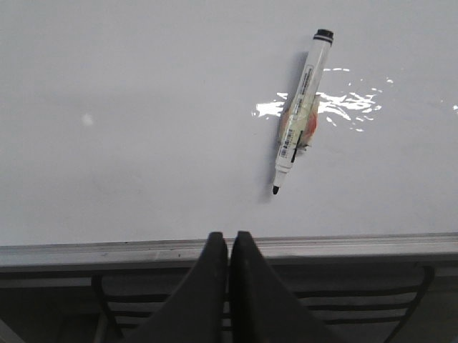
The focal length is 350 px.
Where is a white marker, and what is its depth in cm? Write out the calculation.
Position in the image: (303, 101)
Edge pixels: (273, 193), (325, 30)
Apparent size = sqrt((325 - 273)^2 + (193 - 30)^2) = 171 px
Physical size ≈ 13.5 cm
Distance from the camera = focal length * physical size / apparent size = 350 * 13.5 / 171 = 27.6 cm
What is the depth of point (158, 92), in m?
0.302
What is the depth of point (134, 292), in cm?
42.5
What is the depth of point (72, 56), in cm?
29.7
